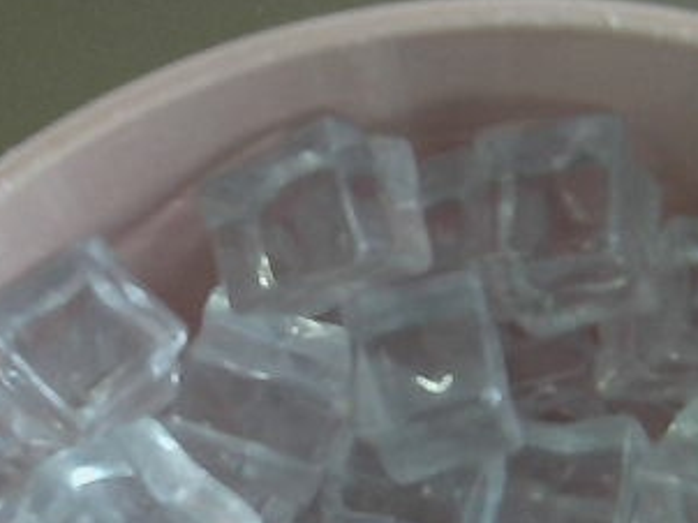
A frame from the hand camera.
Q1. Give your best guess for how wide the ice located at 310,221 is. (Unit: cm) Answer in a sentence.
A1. The estimated width of the ice located at 310,221 is 3.0 cm.

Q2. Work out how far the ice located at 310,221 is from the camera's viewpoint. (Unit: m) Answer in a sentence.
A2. Measured from the camera, the ice located at 310,221 is 0.147 m away.

